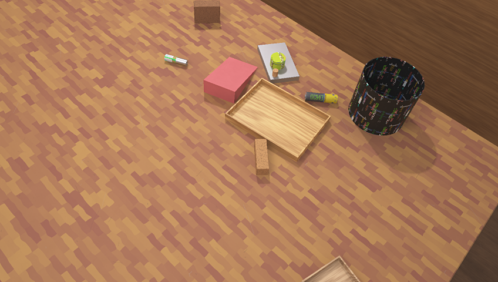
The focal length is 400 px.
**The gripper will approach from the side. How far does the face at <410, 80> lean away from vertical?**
0°

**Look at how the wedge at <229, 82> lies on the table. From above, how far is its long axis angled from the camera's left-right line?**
66°

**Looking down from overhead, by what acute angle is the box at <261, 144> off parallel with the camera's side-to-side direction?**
87°

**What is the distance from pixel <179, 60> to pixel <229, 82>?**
13.2cm

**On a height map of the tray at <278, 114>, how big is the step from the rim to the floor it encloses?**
1.3cm

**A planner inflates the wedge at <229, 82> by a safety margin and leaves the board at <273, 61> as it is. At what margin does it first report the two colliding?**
1.3cm

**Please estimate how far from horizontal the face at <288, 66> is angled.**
0°

